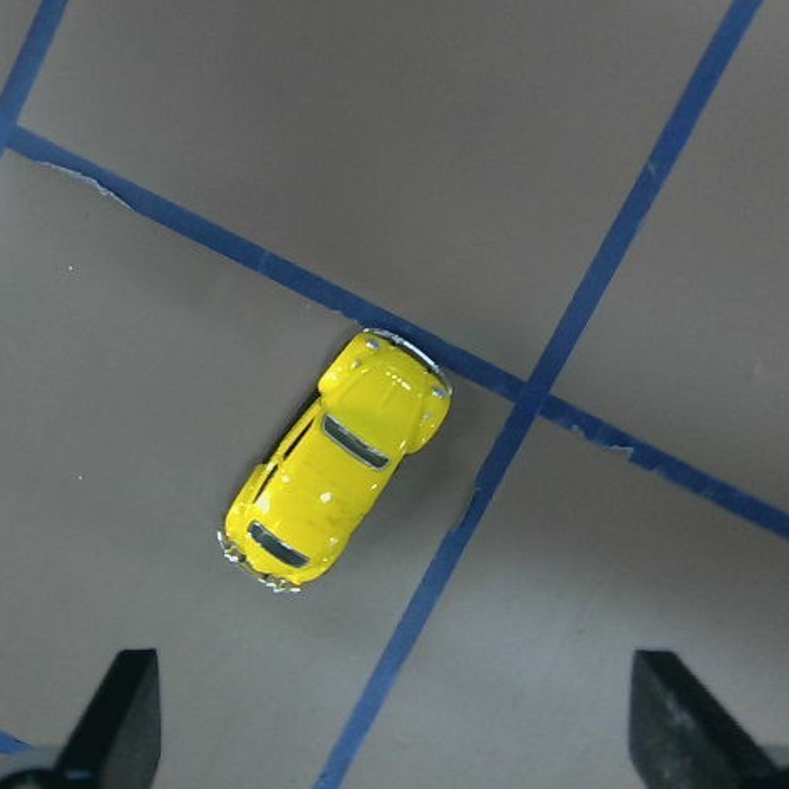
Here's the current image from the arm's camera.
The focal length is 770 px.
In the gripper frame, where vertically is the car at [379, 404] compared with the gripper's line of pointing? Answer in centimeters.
Go 4.1 cm up.
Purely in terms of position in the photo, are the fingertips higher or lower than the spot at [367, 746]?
In the photo, the fingertips appear higher than the spot at [367, 746].
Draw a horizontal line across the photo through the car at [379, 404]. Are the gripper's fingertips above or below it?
In the photo, the gripper's fingertips are below the car at [379, 404].
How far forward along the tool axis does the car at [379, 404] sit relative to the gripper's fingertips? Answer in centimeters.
Estimated 10.9 cm.
